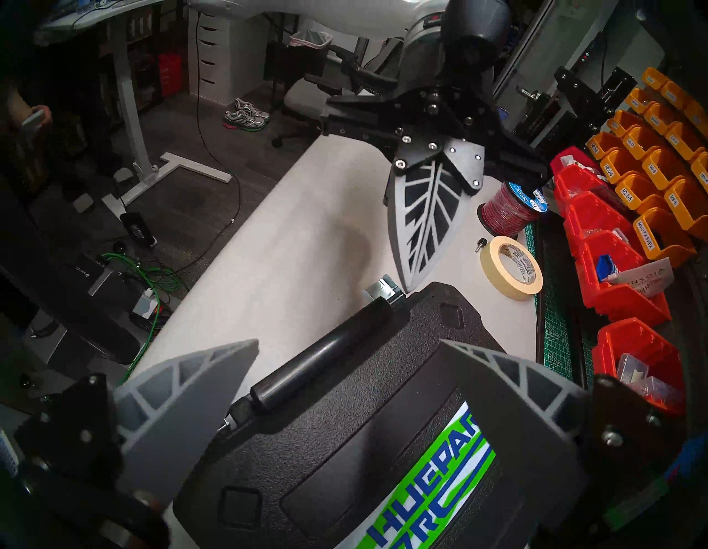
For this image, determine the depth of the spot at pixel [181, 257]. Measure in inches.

About 46.9 in.

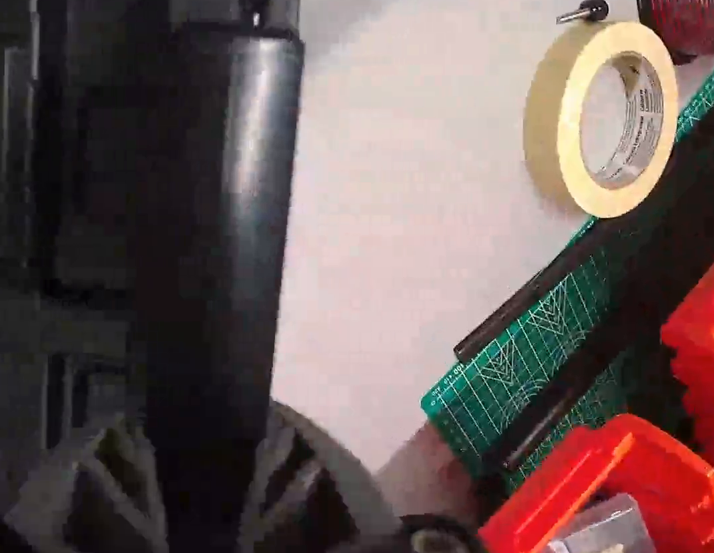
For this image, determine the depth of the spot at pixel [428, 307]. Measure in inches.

About 15.2 in.

